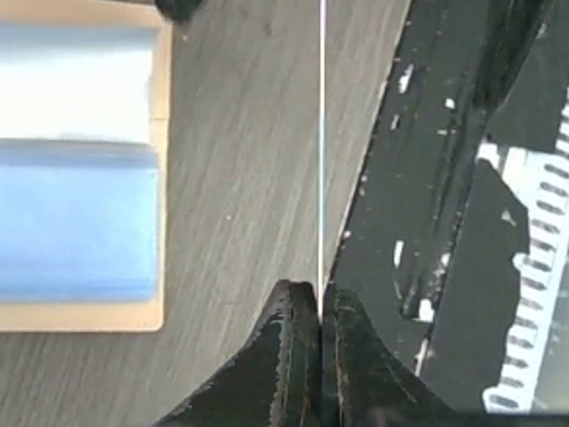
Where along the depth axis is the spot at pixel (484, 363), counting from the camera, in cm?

The depth is 39.8 centimetres.

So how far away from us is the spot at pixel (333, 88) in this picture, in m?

The spot at pixel (333, 88) sits about 0.399 metres away.

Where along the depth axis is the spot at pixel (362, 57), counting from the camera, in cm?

40.5 centimetres or so.

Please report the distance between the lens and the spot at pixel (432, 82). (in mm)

Around 413 millimetres.

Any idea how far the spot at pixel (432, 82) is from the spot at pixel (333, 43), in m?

I'd say 0.059 metres.

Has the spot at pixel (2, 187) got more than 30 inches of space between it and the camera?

Nope.

